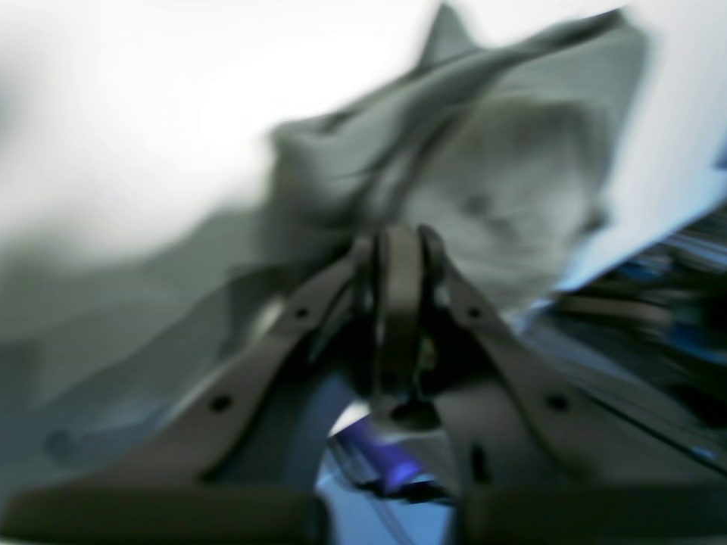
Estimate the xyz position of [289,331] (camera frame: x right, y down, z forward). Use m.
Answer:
(-0.015, 0.012, 0.085)

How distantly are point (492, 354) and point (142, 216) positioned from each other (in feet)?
0.414

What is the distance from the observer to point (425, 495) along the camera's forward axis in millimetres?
418

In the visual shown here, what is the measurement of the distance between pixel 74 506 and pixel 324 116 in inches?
5.68

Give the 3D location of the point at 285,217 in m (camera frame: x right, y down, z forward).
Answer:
(-0.030, -0.021, 0.164)

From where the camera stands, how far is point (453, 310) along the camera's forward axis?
0.088m

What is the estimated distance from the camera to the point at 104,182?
0.444 feet

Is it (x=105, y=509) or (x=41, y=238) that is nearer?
(x=105, y=509)

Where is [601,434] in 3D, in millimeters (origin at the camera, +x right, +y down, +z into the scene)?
(35, 24, 58)

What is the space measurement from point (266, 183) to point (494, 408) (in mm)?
124

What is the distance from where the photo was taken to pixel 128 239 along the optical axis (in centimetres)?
14.6

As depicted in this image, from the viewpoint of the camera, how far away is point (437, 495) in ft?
1.360

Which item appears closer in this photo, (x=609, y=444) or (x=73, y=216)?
(x=609, y=444)

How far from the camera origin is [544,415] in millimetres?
61

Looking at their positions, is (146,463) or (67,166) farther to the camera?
(67,166)

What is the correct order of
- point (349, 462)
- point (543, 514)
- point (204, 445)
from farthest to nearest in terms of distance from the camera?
point (349, 462) > point (204, 445) > point (543, 514)

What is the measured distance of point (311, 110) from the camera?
6.31 inches

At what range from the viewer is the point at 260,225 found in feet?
0.546

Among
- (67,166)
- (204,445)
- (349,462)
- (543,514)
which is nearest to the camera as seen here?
(543,514)

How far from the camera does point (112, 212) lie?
0.140 metres

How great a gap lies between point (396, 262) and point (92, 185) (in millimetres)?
101
